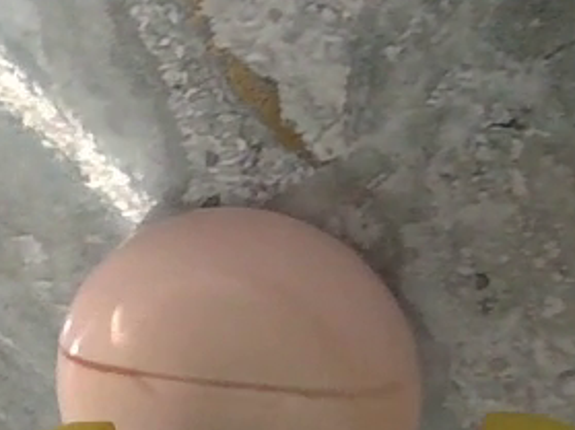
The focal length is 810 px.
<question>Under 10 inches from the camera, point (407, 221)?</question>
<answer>Yes.</answer>
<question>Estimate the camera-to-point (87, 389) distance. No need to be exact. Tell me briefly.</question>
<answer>The camera sees point (87, 389) at a depth of 4 inches.</answer>
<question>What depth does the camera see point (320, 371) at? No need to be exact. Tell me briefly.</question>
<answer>The camera sees point (320, 371) at a depth of 4 inches.</answer>
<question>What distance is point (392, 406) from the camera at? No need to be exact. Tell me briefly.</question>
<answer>The z-distance from the camera to point (392, 406) is 4 inches.</answer>
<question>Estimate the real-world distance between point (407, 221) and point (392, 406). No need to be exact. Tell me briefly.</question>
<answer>A straight line from point (407, 221) to point (392, 406) would be 1 inch long.</answer>
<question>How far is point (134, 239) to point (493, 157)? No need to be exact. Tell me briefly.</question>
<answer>The vector from point (134, 239) to point (493, 157) has a length of 2 inches.</answer>
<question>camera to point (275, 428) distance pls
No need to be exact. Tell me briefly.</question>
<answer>The range from the camera to point (275, 428) is 4 inches.</answer>
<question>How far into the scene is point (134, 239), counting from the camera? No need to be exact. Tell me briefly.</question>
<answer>The distance between the lens and point (134, 239) is 4 inches.</answer>
